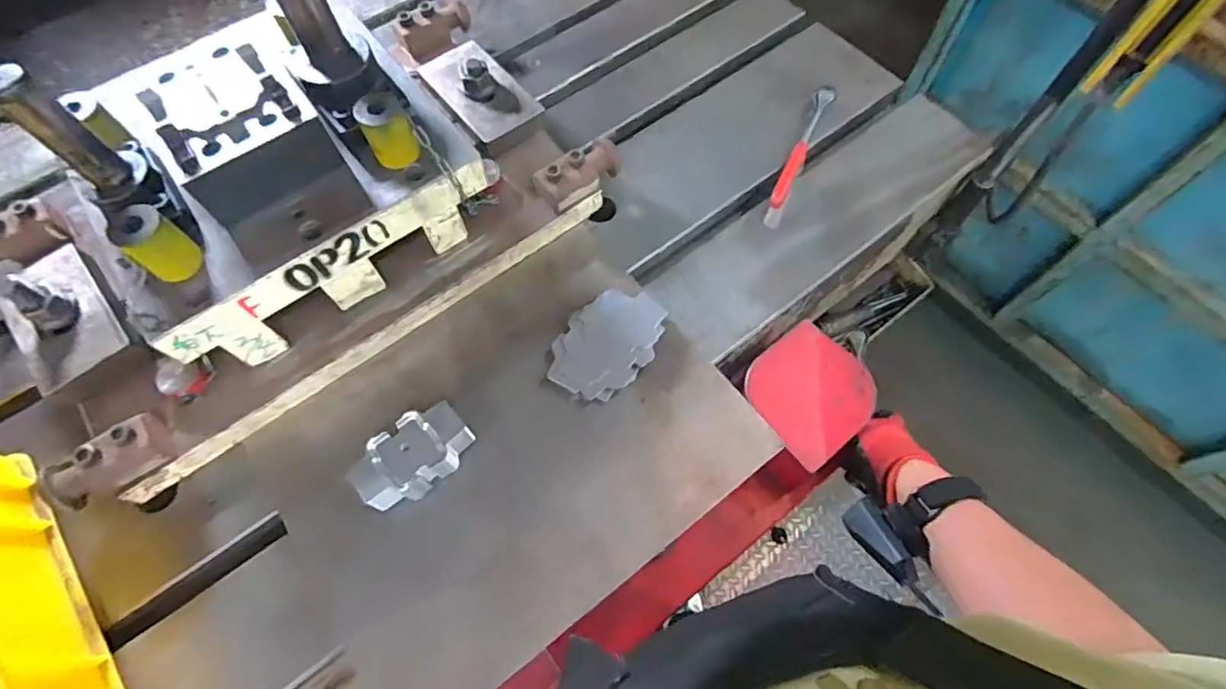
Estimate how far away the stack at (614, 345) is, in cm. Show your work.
Opposite edges: (644, 292), (573, 395)
True size ≈ 12.7 cm
Size in pixels = sqrt((644 - 573)^2 + (395 - 292)^2) = 125 px
Focal length ≈ 580 px
Distance from the camera = focal length * true size / size in pixels = 580 * 12.7 / 125 = 58.9 cm
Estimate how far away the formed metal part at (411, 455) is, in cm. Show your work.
Opposite edges: (360, 498), (461, 418)
True size ≈ 11.9 cm
Size in pixels = sqrt((461 - 360)^2 + (498 - 418)^2) = 129 px
Distance from the camera = focal length * true size / size in pixels = 580 * 11.9 / 129 = 53.5 cm
